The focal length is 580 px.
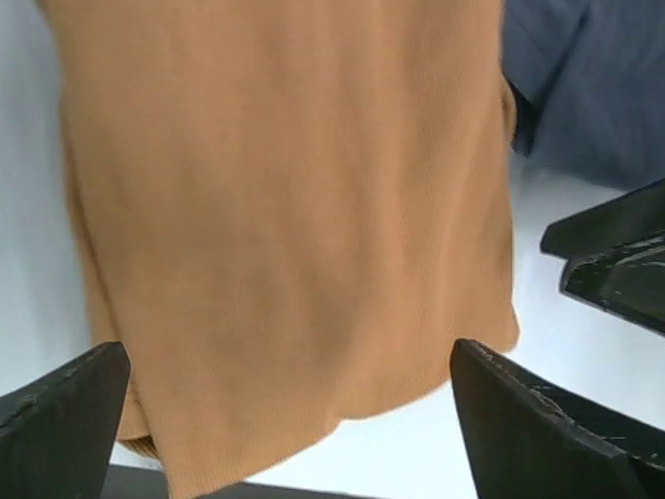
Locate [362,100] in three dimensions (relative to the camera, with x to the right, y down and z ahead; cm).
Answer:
(1.0, -5.0, 19.7)

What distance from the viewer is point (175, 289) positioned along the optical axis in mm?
176

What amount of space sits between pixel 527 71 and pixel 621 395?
19.4 cm

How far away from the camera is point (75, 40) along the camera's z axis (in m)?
0.155

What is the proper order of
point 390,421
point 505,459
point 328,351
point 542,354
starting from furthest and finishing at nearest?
point 542,354
point 390,421
point 328,351
point 505,459

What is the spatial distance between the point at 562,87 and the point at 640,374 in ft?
0.592

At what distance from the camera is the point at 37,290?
17.4 centimetres

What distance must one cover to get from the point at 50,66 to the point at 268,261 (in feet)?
0.300

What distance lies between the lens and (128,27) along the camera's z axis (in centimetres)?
16.1

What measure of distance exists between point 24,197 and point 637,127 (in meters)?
0.270

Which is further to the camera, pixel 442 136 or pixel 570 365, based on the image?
pixel 570 365

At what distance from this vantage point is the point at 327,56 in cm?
19.1

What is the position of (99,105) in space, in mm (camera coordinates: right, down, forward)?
(-67, -41, 161)

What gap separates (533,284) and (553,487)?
0.203 meters

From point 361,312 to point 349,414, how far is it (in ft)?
0.127

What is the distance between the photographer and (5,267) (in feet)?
0.555

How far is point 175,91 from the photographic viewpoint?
0.170m

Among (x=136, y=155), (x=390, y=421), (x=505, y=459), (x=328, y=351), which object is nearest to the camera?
(x=505, y=459)

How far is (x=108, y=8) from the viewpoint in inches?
6.20

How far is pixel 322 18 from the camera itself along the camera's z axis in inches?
7.48

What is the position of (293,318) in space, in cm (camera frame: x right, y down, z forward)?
(-1.4, 2.4, 19.2)

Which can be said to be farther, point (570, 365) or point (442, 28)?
point (570, 365)
